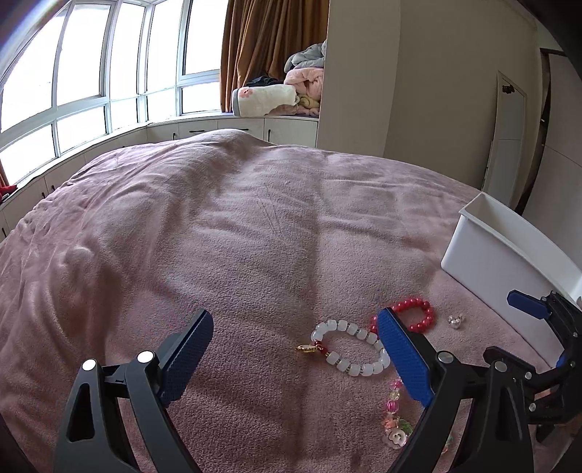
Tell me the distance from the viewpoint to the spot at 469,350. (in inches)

6.5 in

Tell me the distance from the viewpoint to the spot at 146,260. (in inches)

7.7 in

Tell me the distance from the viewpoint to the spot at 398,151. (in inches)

43.2 in

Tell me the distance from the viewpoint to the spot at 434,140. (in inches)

40.2 in

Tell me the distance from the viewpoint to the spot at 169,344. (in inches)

3.0 in

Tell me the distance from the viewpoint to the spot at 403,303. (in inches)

8.3 in

